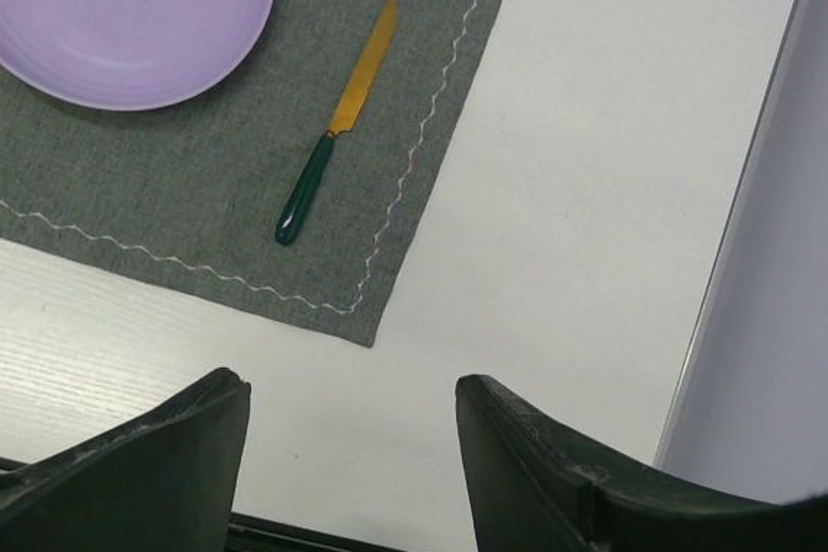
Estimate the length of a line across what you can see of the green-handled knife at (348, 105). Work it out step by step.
Real span ~ 18.8 cm
Endpoints: (280, 243), (394, 14)
Apparent span = sqrt((394 - 280)**2 + (243 - 14)**2) = 256 px
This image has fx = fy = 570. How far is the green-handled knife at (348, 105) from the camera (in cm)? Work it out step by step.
Distance from the camera = focal length * real span / apparent span = 570 * 18.8 / 256 = 41.9 cm
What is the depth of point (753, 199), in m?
0.494
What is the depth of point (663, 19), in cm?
46.6
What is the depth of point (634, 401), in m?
0.475
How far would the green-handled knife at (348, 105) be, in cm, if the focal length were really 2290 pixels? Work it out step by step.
Distance from the camera = focal length * real span / apparent span = 2290 * 18.8 / 256 = 168.2 cm
